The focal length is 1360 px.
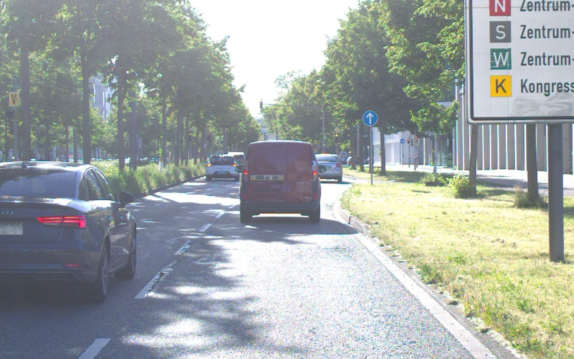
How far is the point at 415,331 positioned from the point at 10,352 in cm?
361

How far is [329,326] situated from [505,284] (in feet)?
10.8

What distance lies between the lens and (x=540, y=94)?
17596 mm

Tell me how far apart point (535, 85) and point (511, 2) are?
110 centimetres

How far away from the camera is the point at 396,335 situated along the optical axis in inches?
463

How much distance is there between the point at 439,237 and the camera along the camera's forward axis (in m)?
22.4

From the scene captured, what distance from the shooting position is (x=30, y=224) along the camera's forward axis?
12.1 m

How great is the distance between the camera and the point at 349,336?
1170 centimetres

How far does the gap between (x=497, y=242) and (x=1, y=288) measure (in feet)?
35.3

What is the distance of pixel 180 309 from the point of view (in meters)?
13.7

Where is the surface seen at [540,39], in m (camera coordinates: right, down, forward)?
(3.28, -1.80, 17.60)

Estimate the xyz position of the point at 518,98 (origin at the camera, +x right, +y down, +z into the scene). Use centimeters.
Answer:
(300, -104, 1760)

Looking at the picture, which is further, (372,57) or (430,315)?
(372,57)

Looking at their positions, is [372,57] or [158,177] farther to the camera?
[372,57]

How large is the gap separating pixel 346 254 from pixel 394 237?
216 centimetres

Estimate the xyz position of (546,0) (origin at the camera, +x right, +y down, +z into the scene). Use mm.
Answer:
(3367, -2294, 17589)

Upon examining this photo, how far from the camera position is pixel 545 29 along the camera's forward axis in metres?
17.6

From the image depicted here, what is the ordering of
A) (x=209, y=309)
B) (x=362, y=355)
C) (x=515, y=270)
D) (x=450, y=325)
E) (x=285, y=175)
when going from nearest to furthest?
(x=362, y=355), (x=450, y=325), (x=209, y=309), (x=515, y=270), (x=285, y=175)

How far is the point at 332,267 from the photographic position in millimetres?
18478

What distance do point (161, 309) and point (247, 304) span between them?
0.96 meters

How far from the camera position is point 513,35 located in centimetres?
1758

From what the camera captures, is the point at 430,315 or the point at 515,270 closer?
the point at 430,315

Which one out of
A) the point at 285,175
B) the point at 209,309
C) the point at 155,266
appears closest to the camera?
the point at 209,309
